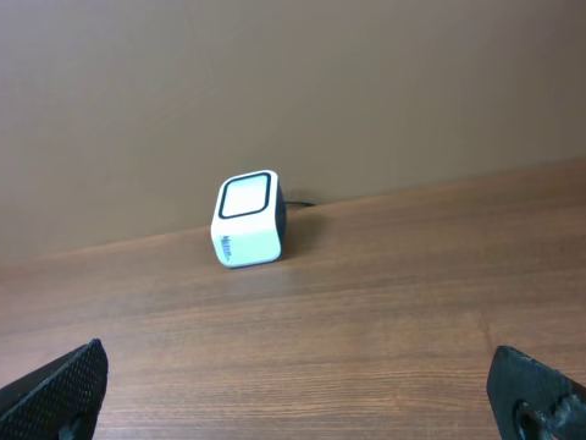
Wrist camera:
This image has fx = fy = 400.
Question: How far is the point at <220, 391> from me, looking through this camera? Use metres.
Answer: Roughly 0.344 meters.

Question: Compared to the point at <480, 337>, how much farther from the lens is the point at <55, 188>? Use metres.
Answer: Roughly 0.385 meters.

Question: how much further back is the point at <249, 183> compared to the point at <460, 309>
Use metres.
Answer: Roughly 0.210 meters.

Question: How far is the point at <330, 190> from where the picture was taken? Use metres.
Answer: Roughly 0.626 meters.

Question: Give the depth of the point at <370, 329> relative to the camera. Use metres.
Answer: Roughly 0.361 meters.

